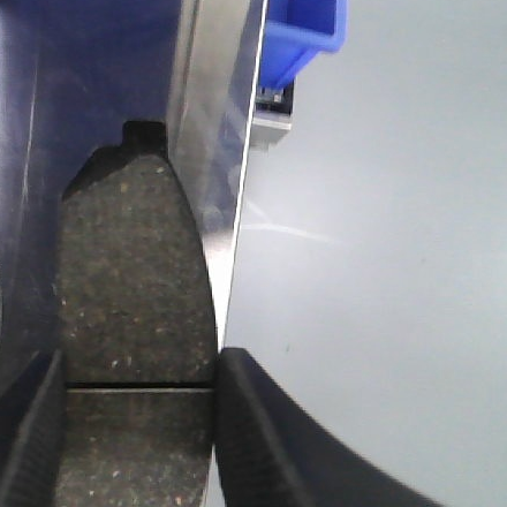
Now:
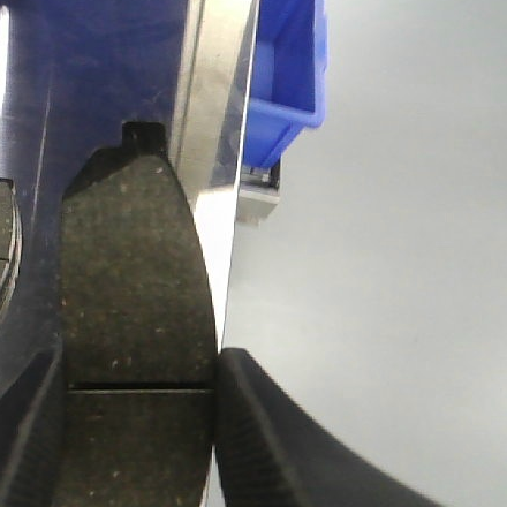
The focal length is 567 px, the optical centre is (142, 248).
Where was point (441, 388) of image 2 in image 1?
[444, 310]
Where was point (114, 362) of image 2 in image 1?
moved
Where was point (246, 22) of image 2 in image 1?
[254, 15]
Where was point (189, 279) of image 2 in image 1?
moved
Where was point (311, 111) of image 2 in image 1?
[330, 32]
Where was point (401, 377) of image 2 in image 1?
[405, 299]
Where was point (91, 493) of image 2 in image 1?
moved
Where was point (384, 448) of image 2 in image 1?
[382, 368]
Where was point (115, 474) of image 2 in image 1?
moved
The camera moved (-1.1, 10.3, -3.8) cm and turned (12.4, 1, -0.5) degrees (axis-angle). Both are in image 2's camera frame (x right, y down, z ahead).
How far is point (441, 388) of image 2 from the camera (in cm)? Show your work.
Match in image 1: (444, 310)
Lens distortion: small
Without the rotation = (444, 310) rotated by (-12.4, -1, 0.5) degrees = (445, 441)
Shift in y = 441 − 388 = 53 px
Pixels from centre = 441 − 248 = 193 px
Depth = (focal length × move down − pixels from centre × move ahead) ÷ shift = (567 × 10.3 − 193 × (-3.8)) ÷ 53 = (5840.1 − (-733.4)) ÷ 53 = 6573.5 ÷ 53 = 124.0 cm
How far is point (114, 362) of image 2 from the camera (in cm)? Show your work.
Match in image 1: it moved, so can't triangulate
Depth by eye ≈ 11.8 cm
